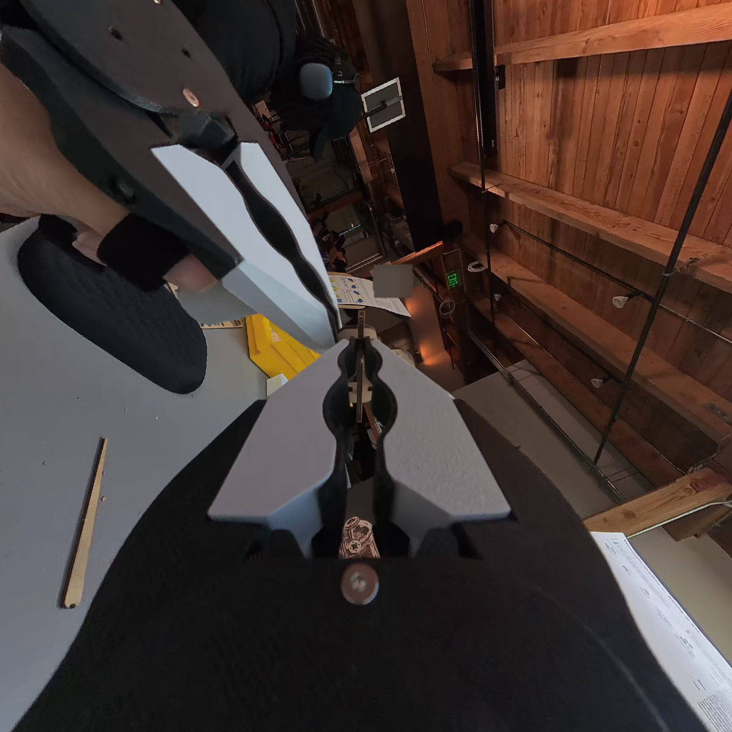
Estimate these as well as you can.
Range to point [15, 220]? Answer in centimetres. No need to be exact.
Approximately 26 cm

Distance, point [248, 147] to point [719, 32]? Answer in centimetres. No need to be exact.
Approximately 282 cm

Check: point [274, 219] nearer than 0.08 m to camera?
Nope

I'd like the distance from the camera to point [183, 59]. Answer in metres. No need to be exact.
Approximately 0.12 m

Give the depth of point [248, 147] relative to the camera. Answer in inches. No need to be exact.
Approximately 5 in

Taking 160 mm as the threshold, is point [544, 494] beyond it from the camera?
Nope

